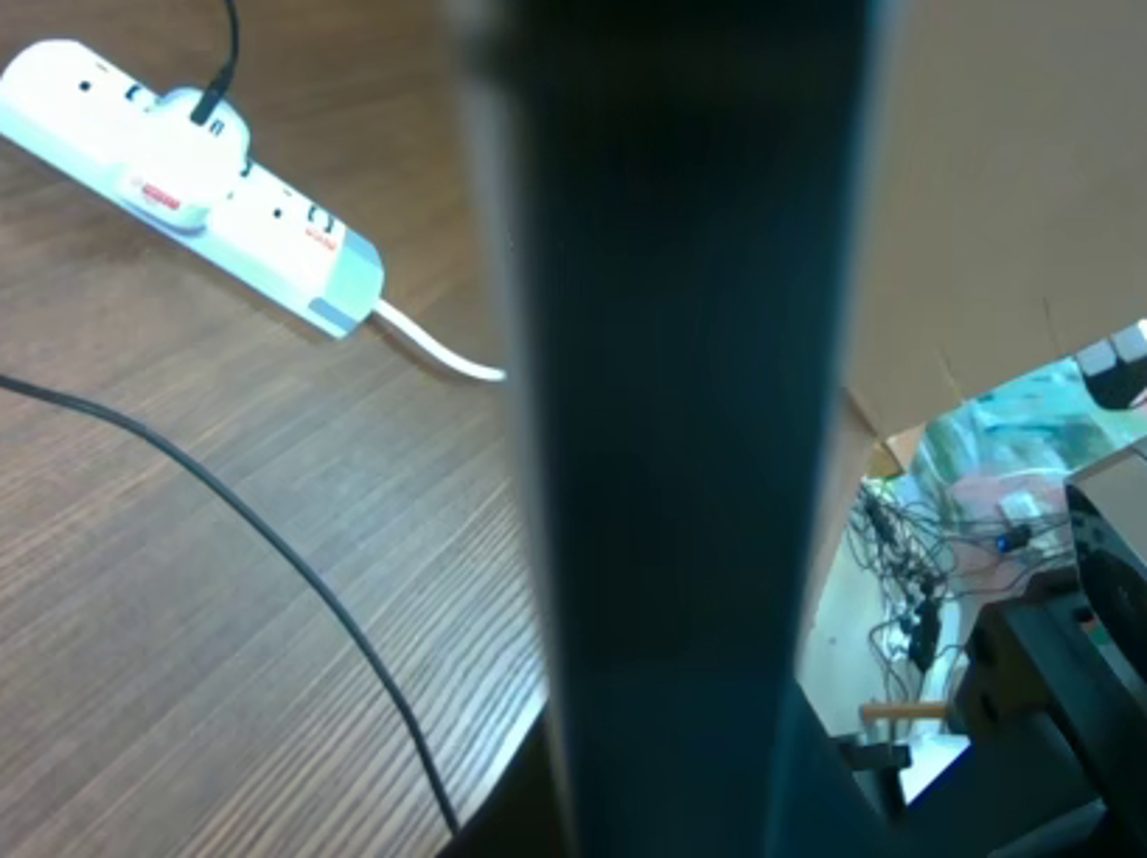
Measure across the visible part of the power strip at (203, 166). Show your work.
Real size ≈ 7.3 cm
Endpoints: (163, 233), (236, 113)
Apparent size = √((236 − 163)² + (233 − 113)²) = 140 px
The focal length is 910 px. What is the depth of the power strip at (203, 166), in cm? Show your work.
Depth = focal length × real size / apparent size = 910 × 7.3 / 140 = 47.5 cm
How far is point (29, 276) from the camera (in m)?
0.423
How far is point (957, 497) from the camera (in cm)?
251.2
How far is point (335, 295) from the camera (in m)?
0.520
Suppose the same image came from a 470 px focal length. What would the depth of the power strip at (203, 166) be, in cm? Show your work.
Depth = focal length × real size / apparent size = 470 × 7.3 / 140 = 24.5 cm
